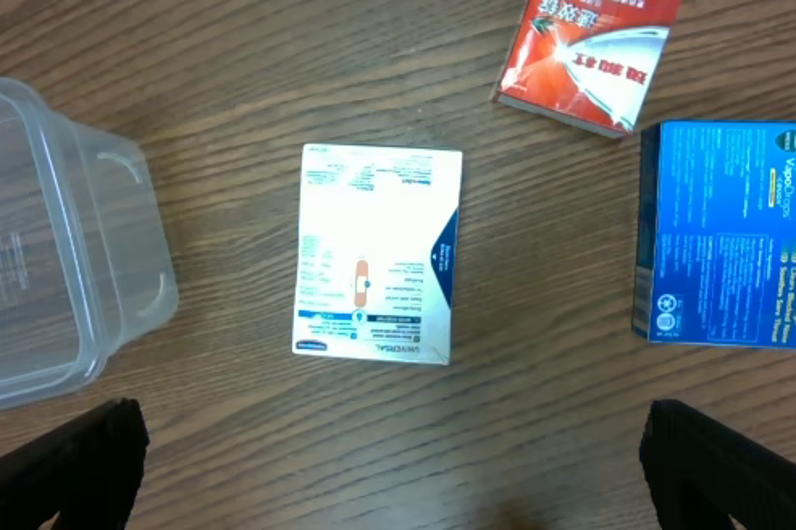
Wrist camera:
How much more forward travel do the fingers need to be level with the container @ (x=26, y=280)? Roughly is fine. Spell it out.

twenty-one centimetres

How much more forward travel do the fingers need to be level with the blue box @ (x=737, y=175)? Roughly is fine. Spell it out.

eighteen centimetres

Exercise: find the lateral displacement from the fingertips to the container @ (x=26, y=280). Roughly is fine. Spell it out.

twenty-two centimetres left

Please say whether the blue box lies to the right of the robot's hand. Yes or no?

yes

